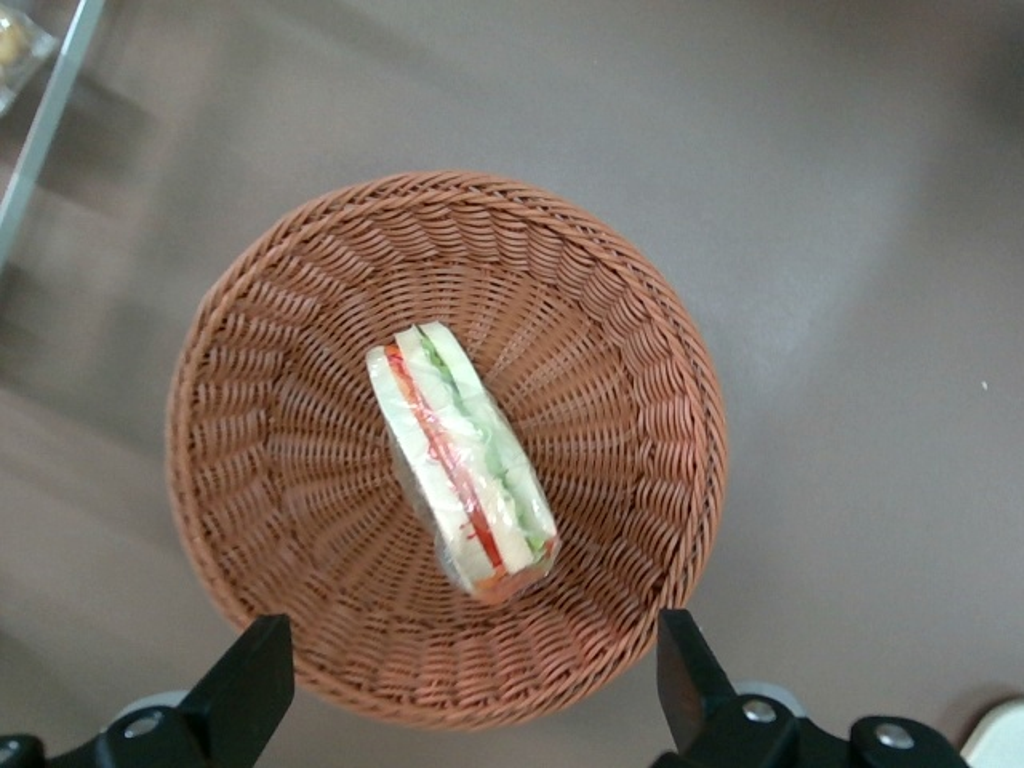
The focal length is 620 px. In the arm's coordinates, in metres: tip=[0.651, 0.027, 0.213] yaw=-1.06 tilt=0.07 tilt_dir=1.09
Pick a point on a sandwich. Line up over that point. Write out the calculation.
Sandwich: at (477, 487)
Spot straight below the gripper: (496, 489)
Offset right in the picture ~ -0.008 m
Offset up in the picture ~ 0.000 m
Picture right, in the arm's axes = (cos(yaw), sin(yaw)) = (cos(-1.06), sin(-1.06)) = (0.489, -0.872)
Picture up, in the arm's axes = (-sin(yaw), cos(yaw)) = (0.872, 0.489)
Move = offset right * picture right + offset up * picture up = -0.008 * (0.489, -0.872) + 0.000 * (0.872, 0.489) = (-0.004, 0.007) m
New position = tip + move = (0.651, 0.027) + (-0.004, 0.007) = (0.647, 0.034) m
Distance to move = sqrt((-0.004)**2 + 0.007**2) = 0.008 m
Lined up to begin with (within 0.02 m)? 0.008 < 0.02, so yes
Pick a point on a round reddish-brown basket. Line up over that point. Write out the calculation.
Round reddish-brown basket: at (296, 520)
Spot straight below the gripper: (496, 489)
Offset right in the picture ~ -0.128 m
Offset up in the picture ~ -0.045 m
Picture right, in the arm's axes = (cos(yaw), sin(yaw)) = (cos(-1.06), sin(-1.06)) = (0.489, -0.872)
Picture up, in the arm's axes = (-sin(yaw), cos(yaw)) = (0.872, 0.489)
Move = offset right * picture right + offset up * picture up = -0.128 * (0.489, -0.872) + (-0.045) * (0.872, 0.489) = (-0.102, 0.090) m
New position = tip + move = (0.651, 0.027) + (-0.102, 0.090) = (0.549, 0.117) m
Distance to move = sqrt((-0.102)**2 + 0.090**2) = 0.136 m
Lined up to begin with (within 0.02 m)? 0.136 >= 0.02, so no
